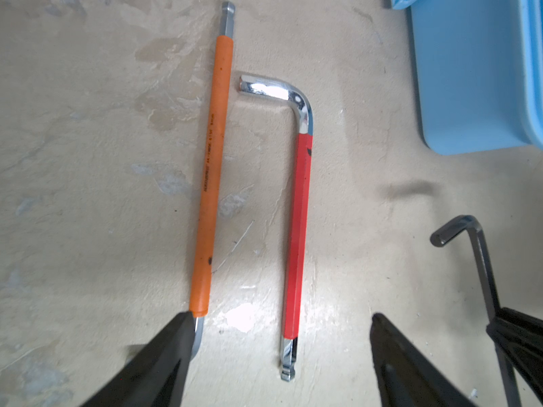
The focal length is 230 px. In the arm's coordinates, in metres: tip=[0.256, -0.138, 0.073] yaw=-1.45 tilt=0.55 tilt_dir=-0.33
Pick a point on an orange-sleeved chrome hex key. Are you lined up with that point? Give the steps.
Orange-sleeved chrome hex key: pixel (212, 176)
Spot straight below the gripper: (254, 280)
Error right in the image ≈ -0.027 m
Error up in the image ≈ 0.063 m
Image right, in the arm's axes = (cos(yaw), sin(yaw)) = (cos(-1.45), sin(-1.45)) = (0.121, -0.993)
Image up, in the arm's axes = (-sin(yaw), cos(yaw)) = (0.993, 0.121)
Move = error right × image right + error up × image up = -0.027 × (0.121, -0.993) + 0.063 × (0.993, 0.121) = (0.059, 0.034) m
Goal = tip + move = (0.256, -0.138) + (0.059, 0.034) = (0.315, -0.104) m
Length of the move = √(0.059² + 0.034²) = 0.068 m
Lined up (within 0.02 m)? 0.068 ≥ 0.02, so no
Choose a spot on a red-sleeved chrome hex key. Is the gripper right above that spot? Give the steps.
Red-sleeved chrome hex key: pixel (296, 229)
Spot straight below the gripper: (254, 280)
Error right in the image ≈ 0.027 m
Error up in the image ≈ 0.032 m
Image right, in the arm's axes = (cos(yaw), sin(yaw)) = (cos(-1.45), sin(-1.45)) = (0.121, -0.993)
Image up, in the arm's axes = (-sin(yaw), cos(yaw)) = (0.993, 0.121)
Move = error right × image right + error up × image up = 0.027 × (0.121, -0.993) + 0.032 × (0.993, 0.121) = (0.035, -0.023) m
Goal = tip + move = (0.256, -0.138) + (0.035, -0.023) = (0.291, -0.161) m
Length of the move = √(0.035² + (-0.023)²) = 0.042 m
Lined up (within 0.02 m)? 0.042 ≥ 0.02, so no
